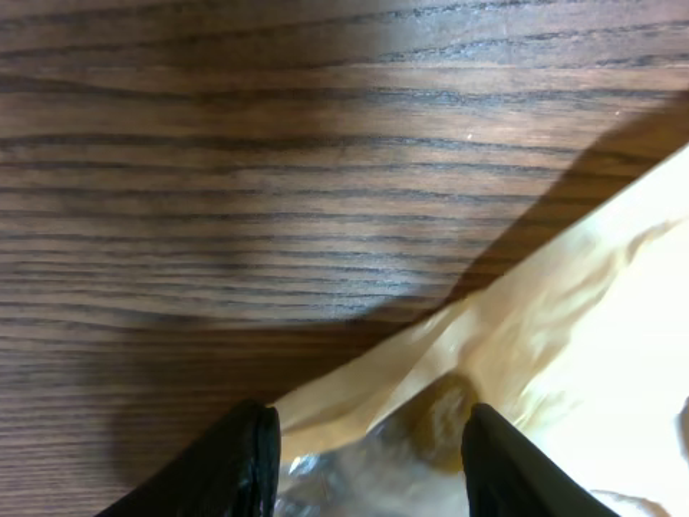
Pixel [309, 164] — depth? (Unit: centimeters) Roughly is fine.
About 10 cm from the camera.
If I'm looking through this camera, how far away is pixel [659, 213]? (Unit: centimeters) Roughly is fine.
11 cm, roughly.
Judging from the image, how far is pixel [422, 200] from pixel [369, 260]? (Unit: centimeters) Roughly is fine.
Approximately 2 cm.
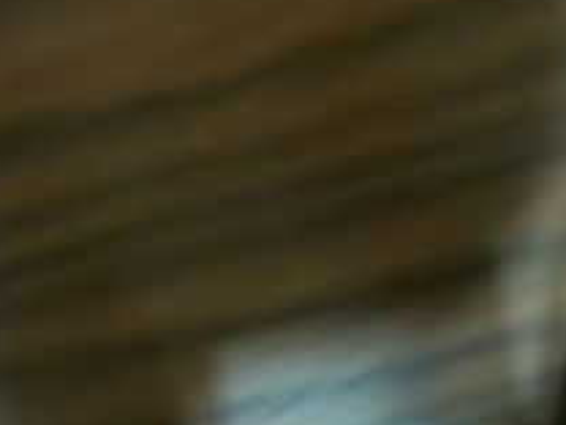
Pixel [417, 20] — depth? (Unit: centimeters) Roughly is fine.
About 8 cm from the camera.
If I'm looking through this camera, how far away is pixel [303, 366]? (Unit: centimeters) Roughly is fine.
9 cm, roughly.
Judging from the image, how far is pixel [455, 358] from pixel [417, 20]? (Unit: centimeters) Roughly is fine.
Approximately 3 cm.
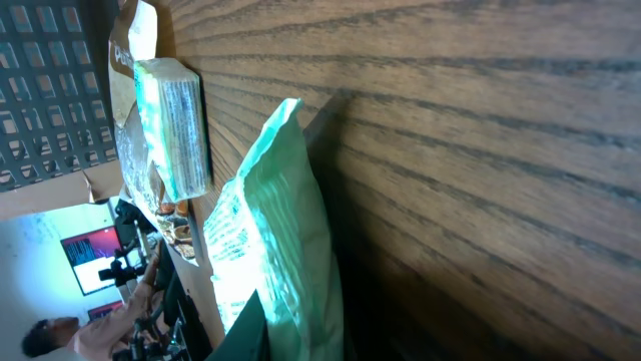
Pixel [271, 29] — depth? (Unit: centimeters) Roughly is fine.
About 10 cm from the camera.
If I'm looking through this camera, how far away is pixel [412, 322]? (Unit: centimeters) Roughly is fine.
8 cm, roughly.
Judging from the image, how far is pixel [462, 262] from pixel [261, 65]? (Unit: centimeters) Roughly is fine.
Approximately 9 cm.
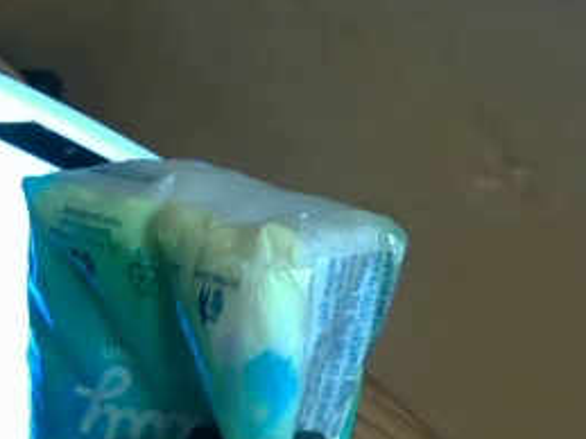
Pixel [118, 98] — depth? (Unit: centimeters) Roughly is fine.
About 27 cm from the camera.
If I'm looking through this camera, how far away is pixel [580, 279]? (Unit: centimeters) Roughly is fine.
26 cm, roughly.
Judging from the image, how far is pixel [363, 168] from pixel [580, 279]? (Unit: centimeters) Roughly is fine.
Approximately 9 cm.
